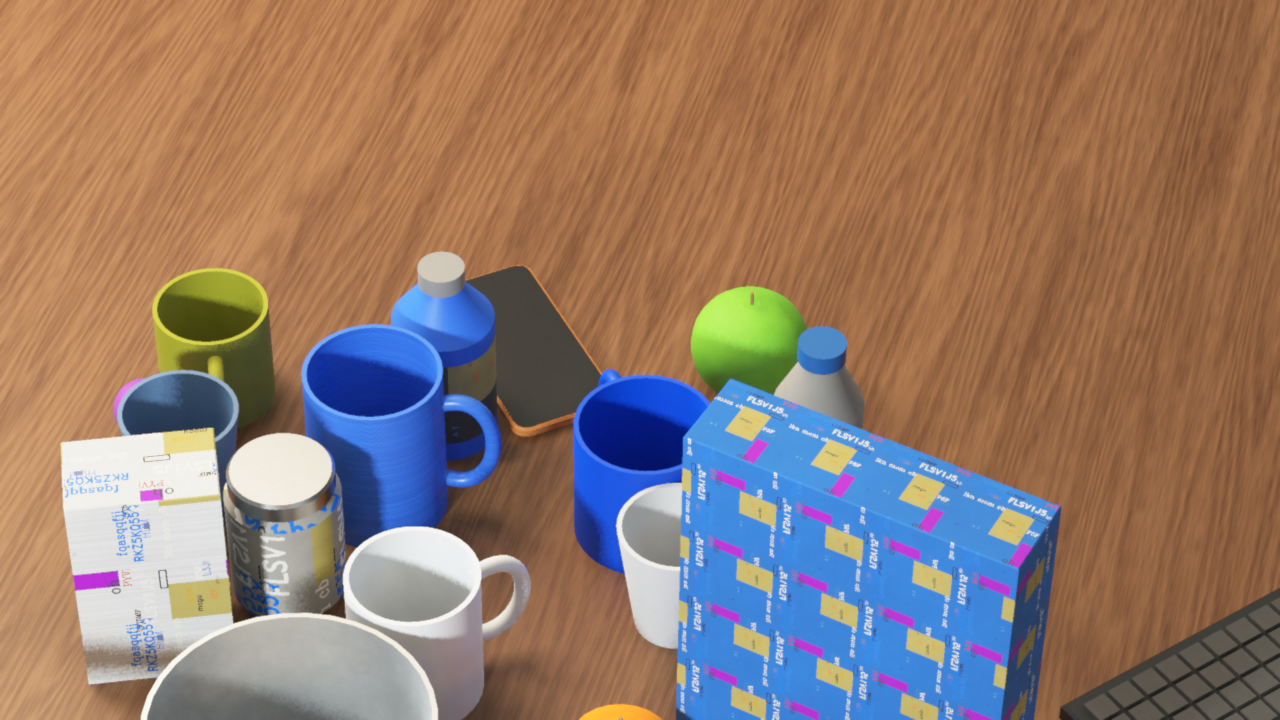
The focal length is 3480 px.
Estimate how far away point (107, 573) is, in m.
2.073
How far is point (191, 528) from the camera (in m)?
2.059
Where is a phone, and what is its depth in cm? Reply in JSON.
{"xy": [534, 354], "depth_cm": 234.9}
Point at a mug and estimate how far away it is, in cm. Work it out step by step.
Location: (392, 448)
Endpoints: (328, 450), (473, 398)
Size in pixels = √((473 − 328)² + (450 − 398)²) = 154 px
Physical size ≈ 9.6 cm
Distance from the camera = focal length × physical size / size in pixels = 3480 × 9.6 / 154 = 216.9 cm
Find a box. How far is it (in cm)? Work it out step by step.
Location: (145, 549)
Endpoints: (72, 563), (225, 548)
Size in pixels = √((225 − 72)² + (563 − 548)²) = 154 px
Physical size ≈ 9.1 cm
Distance from the camera = focal length × physical size / size in pixels = 3480 × 9.1 / 154 = 205.6 cm
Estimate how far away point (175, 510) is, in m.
2.047
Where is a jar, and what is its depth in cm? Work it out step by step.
Location: (285, 526)
Endpoints: (278, 434), (290, 612)
Size in pixels = √((290 − 278)² + (612 − 434)²) = 178 px
Physical size ≈ 11.1 cm
Distance from the camera = focal length × physical size / size in pixels = 3480 × 11.1 / 178 = 217.0 cm
